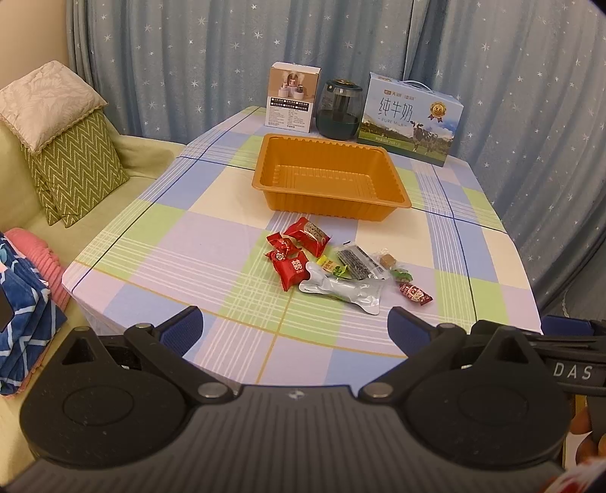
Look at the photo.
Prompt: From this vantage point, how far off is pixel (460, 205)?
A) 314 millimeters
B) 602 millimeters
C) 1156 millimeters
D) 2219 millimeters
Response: B) 602 millimeters

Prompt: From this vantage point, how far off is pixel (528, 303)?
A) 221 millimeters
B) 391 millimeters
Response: B) 391 millimeters

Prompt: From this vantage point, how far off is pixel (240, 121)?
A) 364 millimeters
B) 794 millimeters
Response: B) 794 millimeters

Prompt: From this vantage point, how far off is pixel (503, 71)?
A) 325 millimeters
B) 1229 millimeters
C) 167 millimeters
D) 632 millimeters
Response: D) 632 millimeters

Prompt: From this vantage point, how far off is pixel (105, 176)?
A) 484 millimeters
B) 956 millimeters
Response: B) 956 millimeters

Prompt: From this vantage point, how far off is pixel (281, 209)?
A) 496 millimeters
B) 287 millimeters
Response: A) 496 millimeters

